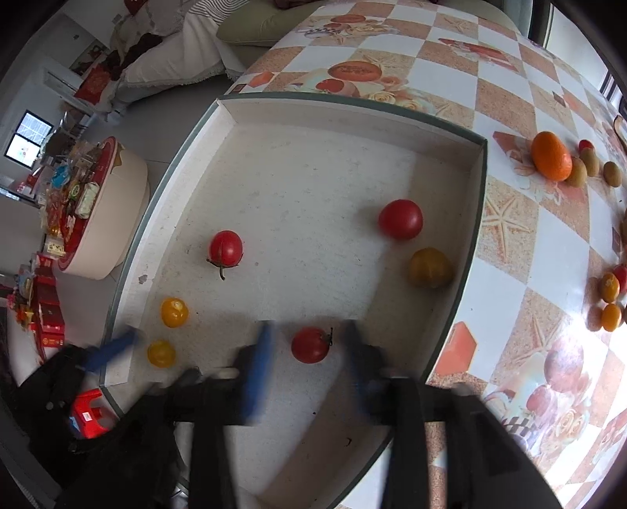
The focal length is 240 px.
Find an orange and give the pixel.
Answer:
(551,156)

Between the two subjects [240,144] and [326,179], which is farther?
[240,144]

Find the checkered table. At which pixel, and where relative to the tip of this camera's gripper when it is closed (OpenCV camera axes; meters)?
(505, 282), offset (0.119, -0.027, -0.020)

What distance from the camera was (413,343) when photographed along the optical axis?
0.117 meters

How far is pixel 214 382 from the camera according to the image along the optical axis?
77 millimetres

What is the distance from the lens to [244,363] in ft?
0.296

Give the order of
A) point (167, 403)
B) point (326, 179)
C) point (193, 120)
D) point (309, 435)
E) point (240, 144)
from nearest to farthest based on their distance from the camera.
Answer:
point (167, 403) < point (309, 435) < point (326, 179) < point (240, 144) < point (193, 120)

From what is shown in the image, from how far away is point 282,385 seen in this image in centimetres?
13.2

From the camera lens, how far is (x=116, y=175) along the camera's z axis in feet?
2.585

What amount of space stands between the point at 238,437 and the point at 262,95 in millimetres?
251

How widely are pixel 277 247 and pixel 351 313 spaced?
61 mm

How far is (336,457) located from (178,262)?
0.182 meters

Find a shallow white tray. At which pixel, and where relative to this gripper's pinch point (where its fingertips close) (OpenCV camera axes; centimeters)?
(344,111), offset (2.3, -14.0, 0.5)

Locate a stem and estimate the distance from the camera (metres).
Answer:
(221, 271), 0.144 metres

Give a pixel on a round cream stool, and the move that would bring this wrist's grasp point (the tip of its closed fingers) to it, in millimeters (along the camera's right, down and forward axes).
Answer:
(104, 219), offset (-904, -252, 644)

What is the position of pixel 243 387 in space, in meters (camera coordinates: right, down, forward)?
(-0.024, 0.045, 0.080)

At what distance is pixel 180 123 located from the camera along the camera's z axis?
3.752ft

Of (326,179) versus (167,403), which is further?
(326,179)

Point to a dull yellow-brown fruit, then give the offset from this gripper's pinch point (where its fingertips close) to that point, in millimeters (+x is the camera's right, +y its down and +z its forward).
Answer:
[430,268], offset (59, -36, -22)

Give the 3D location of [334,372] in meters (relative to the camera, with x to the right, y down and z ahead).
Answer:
(0.015, 0.059, 0.126)

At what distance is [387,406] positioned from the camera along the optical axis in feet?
0.232

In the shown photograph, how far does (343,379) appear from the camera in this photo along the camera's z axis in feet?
0.405

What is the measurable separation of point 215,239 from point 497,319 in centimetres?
17.9
